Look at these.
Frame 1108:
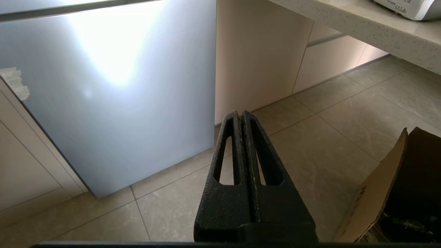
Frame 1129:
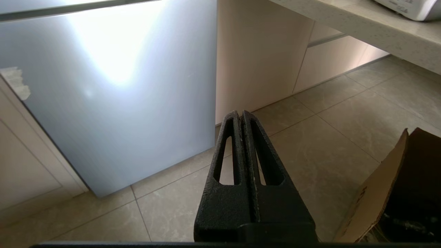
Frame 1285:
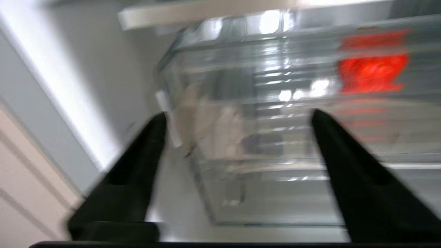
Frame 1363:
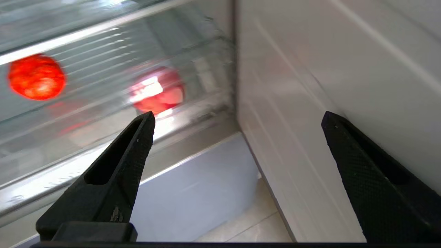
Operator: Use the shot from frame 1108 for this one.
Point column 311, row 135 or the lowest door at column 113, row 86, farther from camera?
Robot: point column 311, row 135
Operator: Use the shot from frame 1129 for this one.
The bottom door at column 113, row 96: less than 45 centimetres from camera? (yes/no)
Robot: no
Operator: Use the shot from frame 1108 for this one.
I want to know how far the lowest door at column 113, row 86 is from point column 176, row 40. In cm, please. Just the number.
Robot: 25.1
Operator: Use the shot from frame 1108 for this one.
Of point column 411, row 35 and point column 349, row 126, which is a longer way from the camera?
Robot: point column 349, row 126
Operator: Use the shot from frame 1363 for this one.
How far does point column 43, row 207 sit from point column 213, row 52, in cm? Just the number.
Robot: 38.5
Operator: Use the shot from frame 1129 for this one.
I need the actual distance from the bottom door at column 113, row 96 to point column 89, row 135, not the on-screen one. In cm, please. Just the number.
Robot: 17.1
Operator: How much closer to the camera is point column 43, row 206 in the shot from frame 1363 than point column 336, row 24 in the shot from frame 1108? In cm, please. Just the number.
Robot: 9.4
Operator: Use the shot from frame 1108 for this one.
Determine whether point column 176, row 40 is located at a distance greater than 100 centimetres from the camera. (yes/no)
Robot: no
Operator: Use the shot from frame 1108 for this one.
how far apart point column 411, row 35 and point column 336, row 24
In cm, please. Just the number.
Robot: 14.1
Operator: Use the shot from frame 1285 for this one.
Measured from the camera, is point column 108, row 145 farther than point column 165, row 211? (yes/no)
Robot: no
